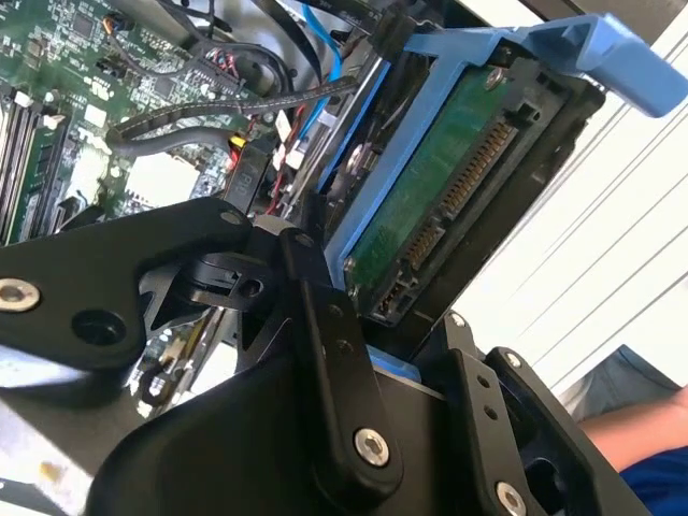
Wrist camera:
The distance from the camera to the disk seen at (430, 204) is 10.6 centimetres.
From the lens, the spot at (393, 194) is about 12.4 centimetres away.
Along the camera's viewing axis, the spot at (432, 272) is 10.9 centimetres out.
